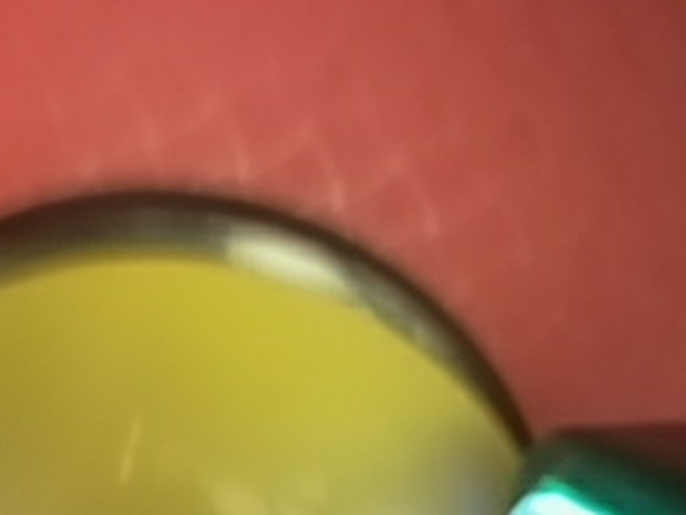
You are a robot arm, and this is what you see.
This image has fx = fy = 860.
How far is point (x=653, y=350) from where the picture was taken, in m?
Close to 0.112 metres.

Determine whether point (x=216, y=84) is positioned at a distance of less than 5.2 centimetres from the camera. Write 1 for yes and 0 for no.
0

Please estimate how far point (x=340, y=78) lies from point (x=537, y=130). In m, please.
They're about 0.025 metres apart.

